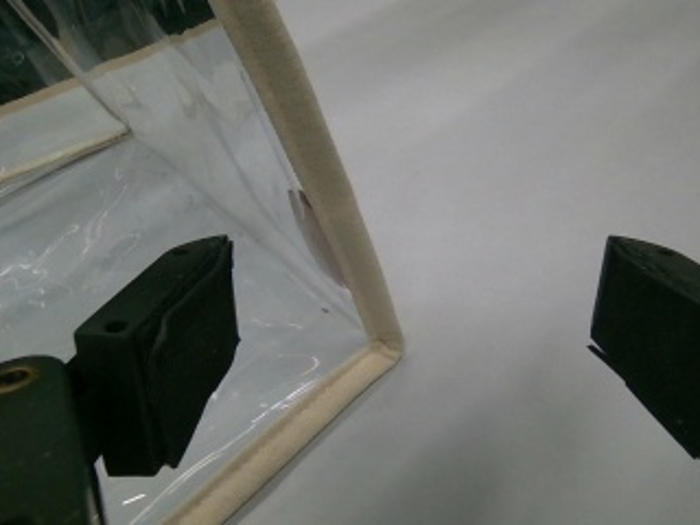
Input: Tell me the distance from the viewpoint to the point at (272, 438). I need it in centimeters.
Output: 14.2
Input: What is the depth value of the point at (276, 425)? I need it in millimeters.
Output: 145
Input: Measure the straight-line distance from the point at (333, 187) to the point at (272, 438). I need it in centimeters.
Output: 7.8
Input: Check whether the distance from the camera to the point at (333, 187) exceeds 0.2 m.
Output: no
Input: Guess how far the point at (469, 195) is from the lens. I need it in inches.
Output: 8.1
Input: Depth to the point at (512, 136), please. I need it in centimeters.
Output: 23.2
